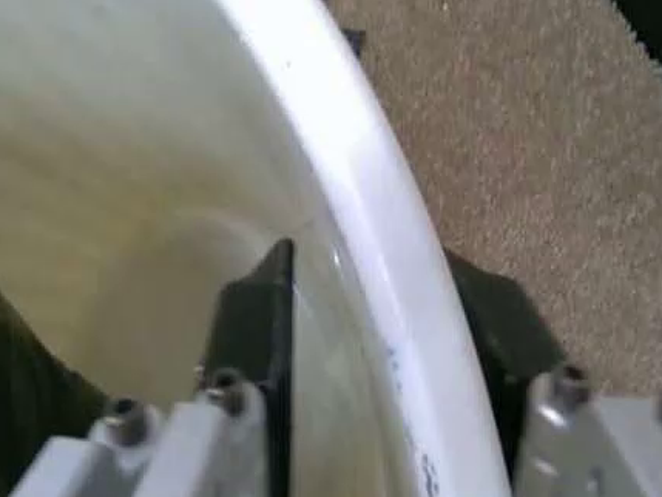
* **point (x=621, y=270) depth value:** 32.2 cm
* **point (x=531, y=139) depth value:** 33.2 cm
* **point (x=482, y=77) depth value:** 33.6 cm
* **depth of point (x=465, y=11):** 34.0 cm
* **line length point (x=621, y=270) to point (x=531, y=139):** 8.2 cm
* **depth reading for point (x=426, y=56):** 34.0 cm
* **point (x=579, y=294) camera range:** 32.3 cm
